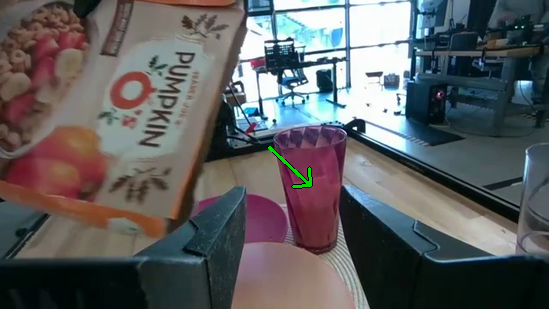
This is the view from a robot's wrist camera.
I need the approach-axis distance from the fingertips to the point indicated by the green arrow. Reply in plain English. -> Something like 21.0 cm.
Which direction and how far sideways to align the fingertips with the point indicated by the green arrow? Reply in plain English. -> Estimate: 3.4 cm right.
